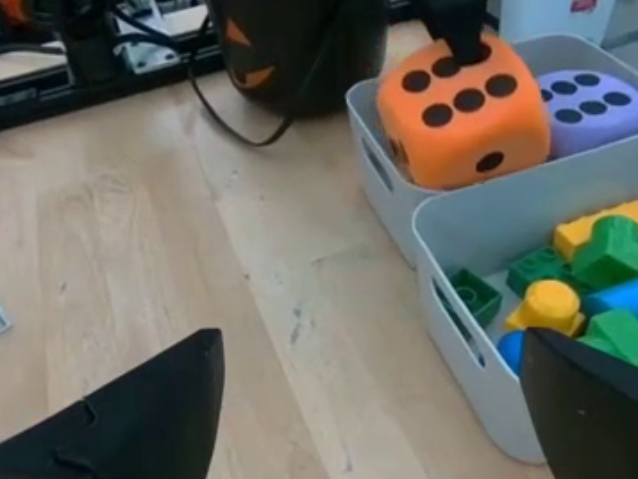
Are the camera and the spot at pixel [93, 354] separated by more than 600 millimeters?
No
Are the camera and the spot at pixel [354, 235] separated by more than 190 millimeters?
Yes
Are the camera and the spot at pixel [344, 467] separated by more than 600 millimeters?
No
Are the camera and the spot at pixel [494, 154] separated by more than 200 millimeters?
Yes
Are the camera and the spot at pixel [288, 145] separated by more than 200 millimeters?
Yes
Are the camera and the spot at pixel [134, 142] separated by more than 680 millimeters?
No
